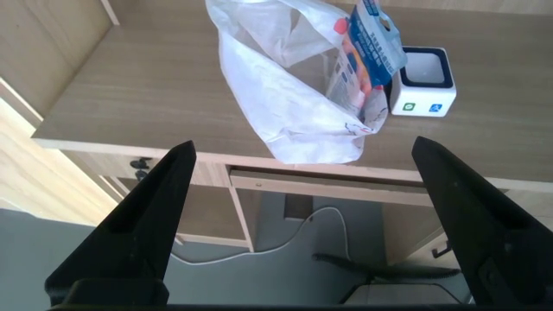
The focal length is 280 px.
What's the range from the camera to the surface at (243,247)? 105.0 centimetres
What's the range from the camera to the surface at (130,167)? 52.2 centimetres
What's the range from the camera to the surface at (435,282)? 101.5 centimetres
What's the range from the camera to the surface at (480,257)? 8.4 centimetres
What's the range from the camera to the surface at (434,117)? 48.8 centimetres
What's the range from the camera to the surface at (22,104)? 47.8 centimetres
